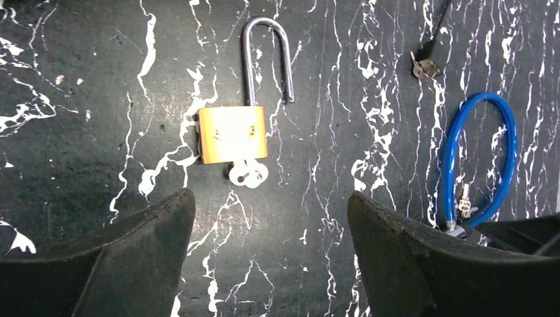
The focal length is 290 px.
Side offset from my fingertips to the small brass padlock?
Left by 1.3 inches.
how far forward must the claw go to be level with the small brass padlock
Around 3.7 inches.
